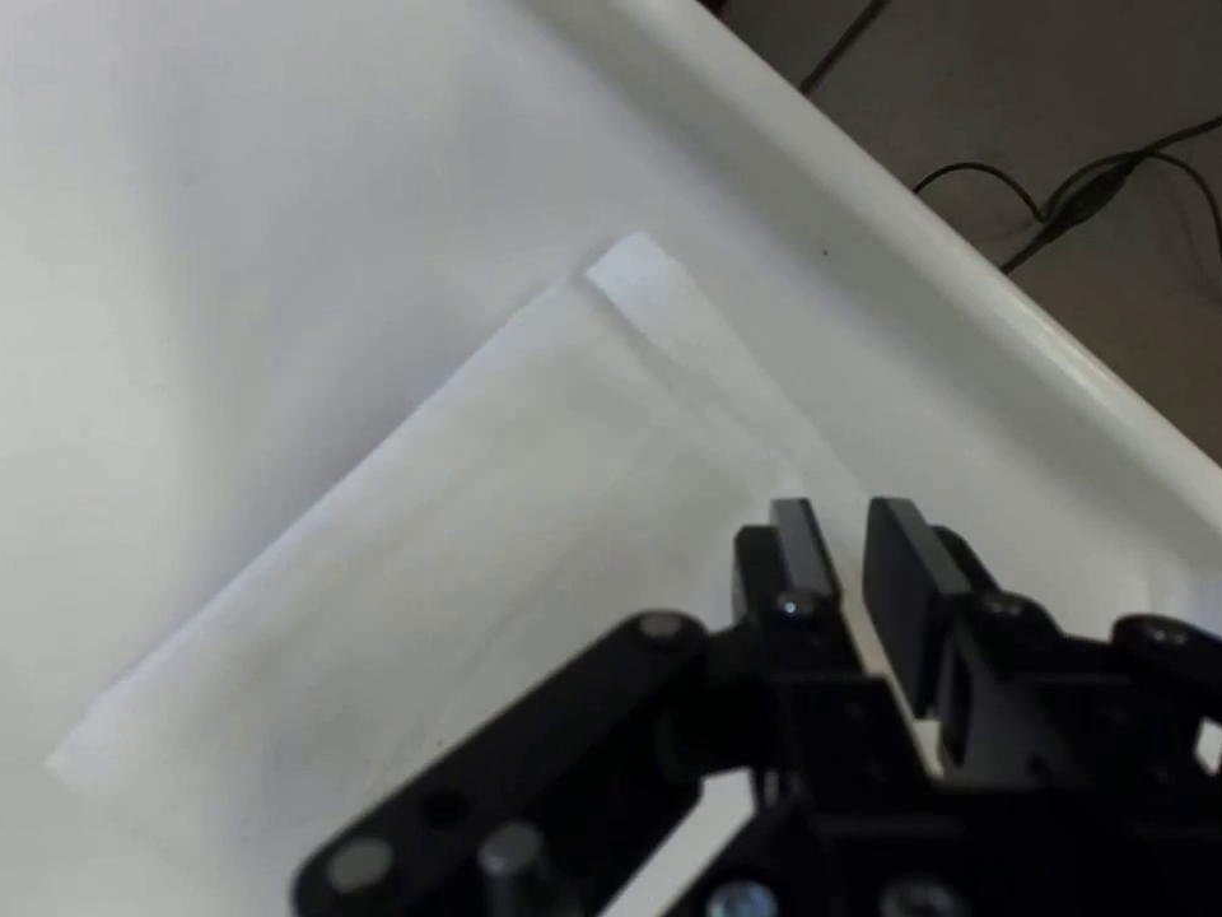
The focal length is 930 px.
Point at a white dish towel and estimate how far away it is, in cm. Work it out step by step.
Pixel: (546, 504)
Edges: (184, 864), (774, 383)
Span in the image = sqrt((774 - 184)**2 + (864 - 383)**2) = 761 px
Physical span ~ 18.1 cm
Distance from the camera = focal length * physical span / span in the image = 930 * 18.1 / 761 = 22.1 cm
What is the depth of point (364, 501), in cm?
21.3
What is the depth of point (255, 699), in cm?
21.6
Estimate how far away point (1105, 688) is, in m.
0.104
